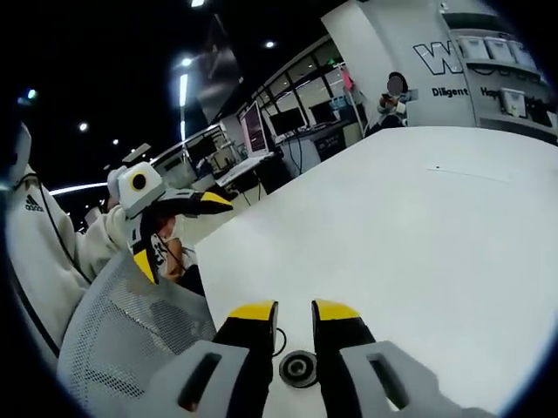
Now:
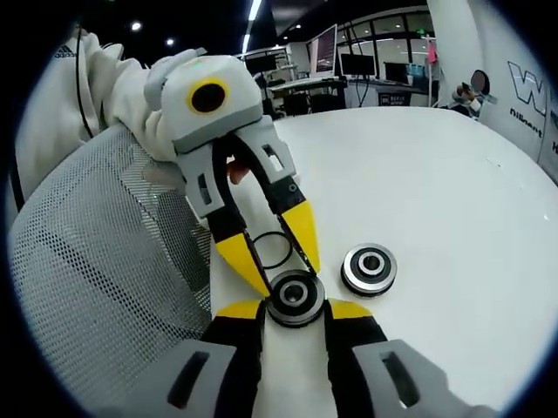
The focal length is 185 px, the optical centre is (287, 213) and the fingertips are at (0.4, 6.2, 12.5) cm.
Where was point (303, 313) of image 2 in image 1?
[307, 378]
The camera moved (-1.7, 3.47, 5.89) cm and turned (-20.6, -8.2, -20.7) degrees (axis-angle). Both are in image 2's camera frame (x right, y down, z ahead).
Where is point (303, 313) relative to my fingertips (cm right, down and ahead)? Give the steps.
Match in image 1: (307, 378)
Lens distortion: too large to triangulate
Depth by eye: about 10.7 cm
Right of the camera: about 1.1 cm
Down from the camera: about 6.5 cm
From the fingertips = (right, down, depth) - fingertips = (1.1, 6.5, 10.7) - (0.4, 6.2, 12.5) = (0.7, 0.3, -1.8) cm
Would the fingertips close on that exact spot? yes
